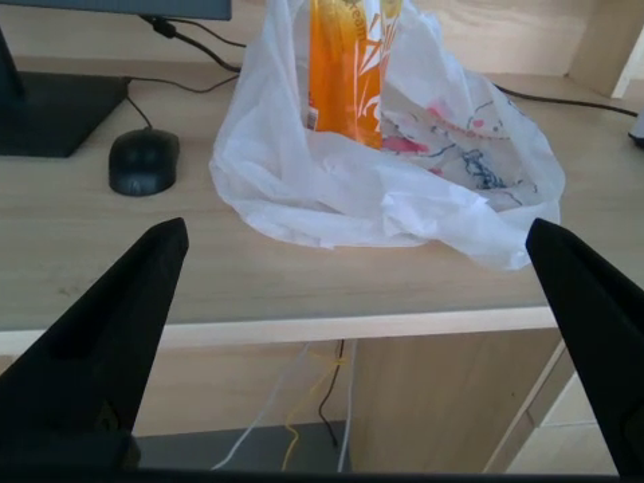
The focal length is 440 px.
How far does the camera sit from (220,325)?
247 mm

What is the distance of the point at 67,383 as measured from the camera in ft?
0.243

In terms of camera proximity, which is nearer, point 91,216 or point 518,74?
point 91,216

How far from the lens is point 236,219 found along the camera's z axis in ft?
1.080

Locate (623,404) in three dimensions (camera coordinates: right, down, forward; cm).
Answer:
(6.1, 3.3, 8.7)

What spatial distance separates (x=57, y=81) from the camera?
49.9 cm

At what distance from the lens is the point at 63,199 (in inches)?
13.23

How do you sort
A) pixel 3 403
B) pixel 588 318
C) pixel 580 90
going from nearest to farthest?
pixel 3 403
pixel 588 318
pixel 580 90

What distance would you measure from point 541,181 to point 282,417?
0.930 metres

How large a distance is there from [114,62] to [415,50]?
0.397 m

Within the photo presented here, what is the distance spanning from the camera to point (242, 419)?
1.114 meters

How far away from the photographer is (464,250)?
0.864ft

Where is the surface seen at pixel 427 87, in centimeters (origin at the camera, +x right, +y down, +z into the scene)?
(10.9, -15.8, 45.9)

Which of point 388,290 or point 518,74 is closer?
point 388,290

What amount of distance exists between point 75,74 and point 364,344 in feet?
2.134

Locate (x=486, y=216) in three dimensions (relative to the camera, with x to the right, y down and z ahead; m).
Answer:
(0.092, -0.013, 0.248)

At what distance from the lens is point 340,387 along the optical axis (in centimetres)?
104.0

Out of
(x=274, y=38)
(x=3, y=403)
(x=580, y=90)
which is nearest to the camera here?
(x=3, y=403)

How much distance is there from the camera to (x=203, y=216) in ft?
1.082

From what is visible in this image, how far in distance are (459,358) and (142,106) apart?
447 mm

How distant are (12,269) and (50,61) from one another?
1.399 feet

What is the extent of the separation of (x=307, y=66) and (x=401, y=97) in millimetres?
155

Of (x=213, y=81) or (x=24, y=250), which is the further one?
(x=213, y=81)
